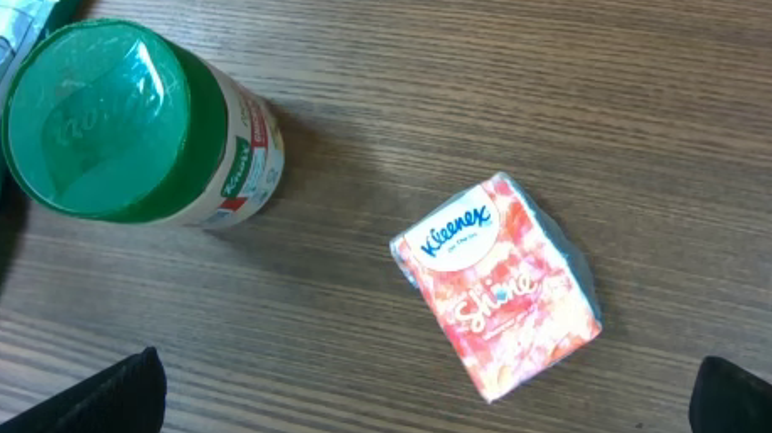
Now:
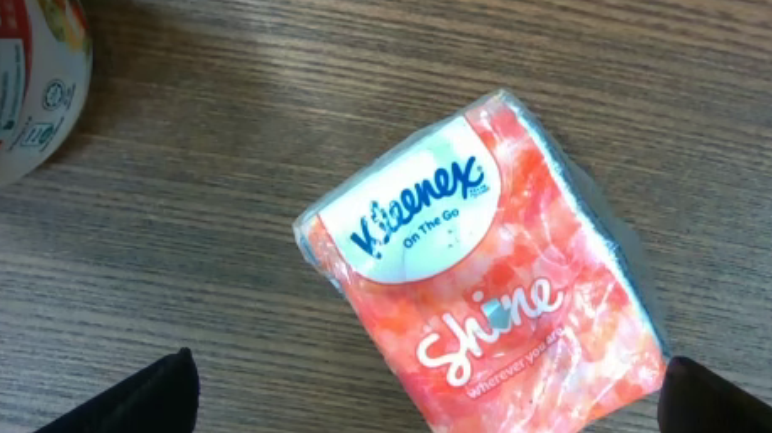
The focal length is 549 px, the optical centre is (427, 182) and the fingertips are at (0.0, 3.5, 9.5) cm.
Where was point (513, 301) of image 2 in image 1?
[509, 286]
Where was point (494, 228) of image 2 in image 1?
[497, 243]
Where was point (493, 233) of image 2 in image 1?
[496, 246]
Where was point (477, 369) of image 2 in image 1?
[488, 323]
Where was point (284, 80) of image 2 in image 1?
[385, 169]
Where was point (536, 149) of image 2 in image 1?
[519, 202]
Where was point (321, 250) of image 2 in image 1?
[404, 253]
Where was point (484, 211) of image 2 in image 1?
[491, 234]
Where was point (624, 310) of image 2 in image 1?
[571, 292]
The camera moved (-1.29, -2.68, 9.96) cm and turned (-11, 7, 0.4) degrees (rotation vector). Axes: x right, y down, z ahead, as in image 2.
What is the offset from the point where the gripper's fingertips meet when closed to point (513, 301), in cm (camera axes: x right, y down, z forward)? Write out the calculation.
In image 1: (509, 286)
Lens distortion: small
Without the rotation = (509, 286) rotated by (11, -7, -0.4) degrees = (441, 178)
Disparity in y = 178 - 301 = -123 px
Pixels from centre = 178 - 182 = -4 px
Depth = (focal length · move down - pixels from centre · move ahead) / disparity = (549 · (-2.68) - (-4) · 9.96) / (-123) = (-1471.32 - (-39.84)) / (-123) = -1431.48 / (-123) = 11.6 cm
Right of the camera = (x - centre x) · depth / focal length = (513 - 427) · 11.6 / 549 = 1.8 cm
Down from the camera = (y - centre y) · depth / focal length = (301 - 182) · 11.6 / 549 = 2.5 cm
Offset = (right, down, depth) - fingertips = (1.8, 2.5, 11.6) - (0.0, 3.5, 9.5) = (1.8, -1.0, 2.1) cm
Between the fingers? no
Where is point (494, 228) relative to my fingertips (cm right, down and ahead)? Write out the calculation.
In image 1: (497, 243)
Lens distortion: small
Without the rotation = (497, 243) rotated by (11, -7, -0.4) degrees = (429, 137)
Disparity in y = 137 - 228 = -91 px
Pixels from centre = 137 - 182 = -45 px
Depth = (focal length · move down - pixels from centre · move ahead) / disparity = (549 · (-2.68) - (-45) · 9.96) / (-91) = (-1471.32 - (-448.2)) / (-91) = -1023.12 / (-91) = 11.2 cm
Right of the camera = (x - centre x) · depth / focal length = (494 - 427) · 11.2 / 549 = 1.4 cm
Down from the camera = (y - centre y) · depth / focal length = (228 - 182) · 11.2 / 549 = 0.9 cm
Offset = (right, down, depth) - fingertips = (1.4, 0.9, 11.2) - (0.0, 3.5, 9.5) = (1.4, -2.6, 1.7) cm
Between the fingers? no
